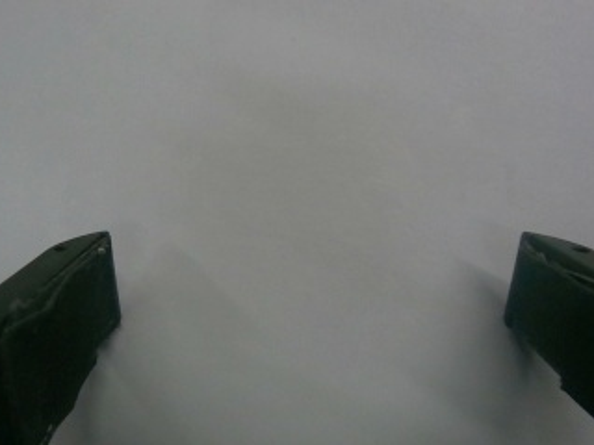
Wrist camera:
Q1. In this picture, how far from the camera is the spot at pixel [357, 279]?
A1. 10.5 centimetres.

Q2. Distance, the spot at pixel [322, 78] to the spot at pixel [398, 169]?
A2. 4.1 centimetres.

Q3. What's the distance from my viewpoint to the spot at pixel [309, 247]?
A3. 10.7 centimetres.

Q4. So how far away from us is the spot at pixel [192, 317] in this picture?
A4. 9.8 centimetres.

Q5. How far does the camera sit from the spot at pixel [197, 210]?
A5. 11.0 centimetres.

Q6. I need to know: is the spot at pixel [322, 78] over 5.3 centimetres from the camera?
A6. Yes.

